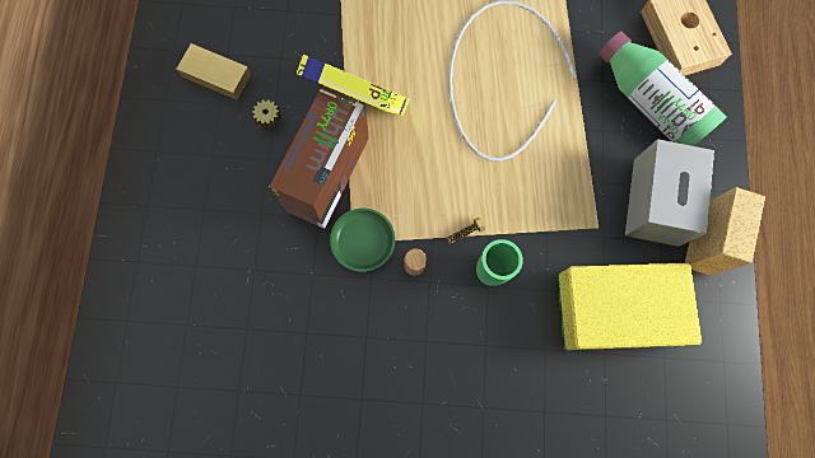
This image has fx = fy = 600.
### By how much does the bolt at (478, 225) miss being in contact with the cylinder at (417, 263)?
approximately 2.9cm

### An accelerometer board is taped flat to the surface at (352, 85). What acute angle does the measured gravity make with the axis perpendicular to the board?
approximately 24°

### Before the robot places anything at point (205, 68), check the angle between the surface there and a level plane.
approximately 0°

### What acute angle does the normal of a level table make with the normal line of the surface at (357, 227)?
approximately 0°

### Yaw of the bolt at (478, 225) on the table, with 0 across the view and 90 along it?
approximately 28°

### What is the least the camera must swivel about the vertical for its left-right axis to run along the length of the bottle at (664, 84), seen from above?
approximately 49°

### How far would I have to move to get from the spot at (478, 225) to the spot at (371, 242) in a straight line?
approximately 10.3cm

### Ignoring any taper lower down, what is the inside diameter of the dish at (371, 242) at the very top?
approximately 5.7cm

